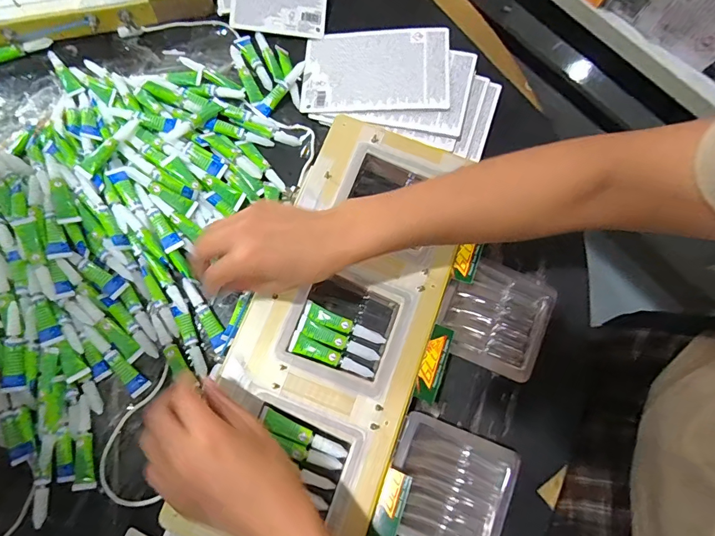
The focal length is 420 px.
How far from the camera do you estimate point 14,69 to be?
0.467 meters

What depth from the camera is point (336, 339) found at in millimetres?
397

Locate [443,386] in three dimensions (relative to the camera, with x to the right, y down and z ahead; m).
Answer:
(0.085, 0.120, 0.437)

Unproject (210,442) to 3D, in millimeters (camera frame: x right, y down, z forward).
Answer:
(-99, 117, 273)

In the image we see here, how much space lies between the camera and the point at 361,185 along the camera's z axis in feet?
2.036

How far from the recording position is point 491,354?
17.22 inches

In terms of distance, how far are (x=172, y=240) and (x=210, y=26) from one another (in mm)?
287

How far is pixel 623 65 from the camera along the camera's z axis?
59.3 cm

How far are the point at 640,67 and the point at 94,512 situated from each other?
2.640ft

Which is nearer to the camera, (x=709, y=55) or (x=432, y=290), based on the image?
(x=432, y=290)

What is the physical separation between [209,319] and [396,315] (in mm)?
186

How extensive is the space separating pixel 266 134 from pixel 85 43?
0.836 ft

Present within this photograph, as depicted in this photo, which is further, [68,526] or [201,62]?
[201,62]

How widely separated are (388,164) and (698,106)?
16.63 inches

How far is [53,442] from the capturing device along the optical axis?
0.362m

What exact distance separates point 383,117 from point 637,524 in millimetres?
490

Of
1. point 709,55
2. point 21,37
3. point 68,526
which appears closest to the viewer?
point 68,526

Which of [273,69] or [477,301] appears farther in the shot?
[273,69]

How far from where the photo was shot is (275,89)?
0.480 metres

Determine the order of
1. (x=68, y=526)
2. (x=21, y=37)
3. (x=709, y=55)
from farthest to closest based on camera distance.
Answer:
(x=709, y=55) > (x=21, y=37) > (x=68, y=526)

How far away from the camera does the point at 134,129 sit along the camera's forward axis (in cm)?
43.5

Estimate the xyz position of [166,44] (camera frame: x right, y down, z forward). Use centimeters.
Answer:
(-23.3, -27.2, 49.1)

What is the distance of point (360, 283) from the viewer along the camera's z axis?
414mm
